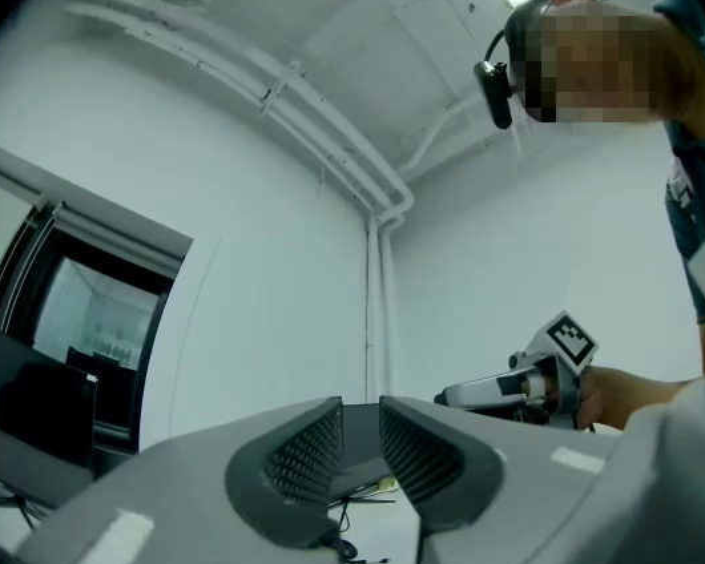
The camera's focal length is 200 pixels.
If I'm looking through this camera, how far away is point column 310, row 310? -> About 1.04 m
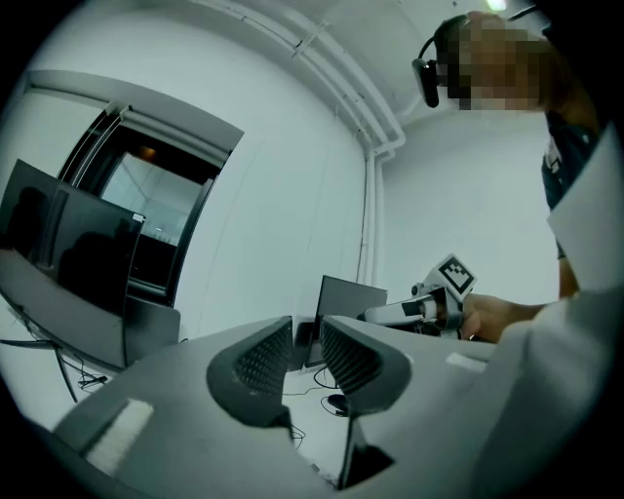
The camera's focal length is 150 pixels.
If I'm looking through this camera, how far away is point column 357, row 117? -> About 1.14 m
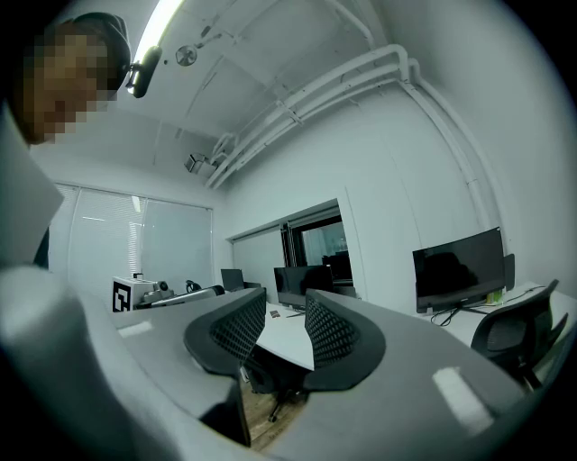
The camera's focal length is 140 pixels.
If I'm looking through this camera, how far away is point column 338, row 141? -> About 1.21 m
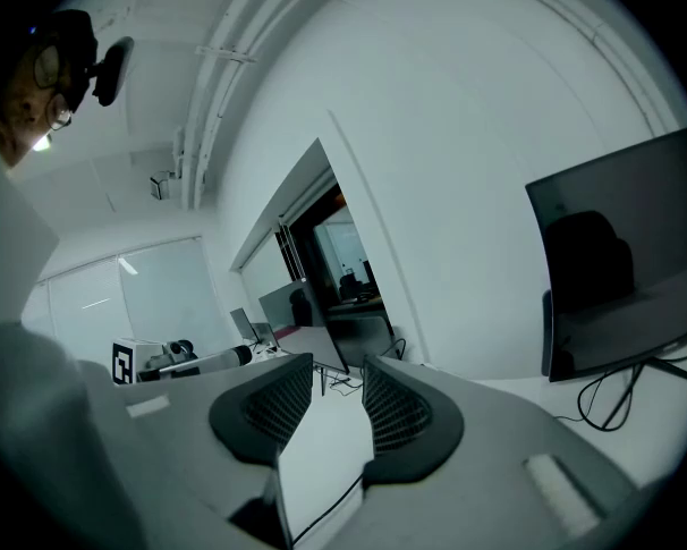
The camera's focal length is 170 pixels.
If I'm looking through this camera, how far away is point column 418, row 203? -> About 0.47 m
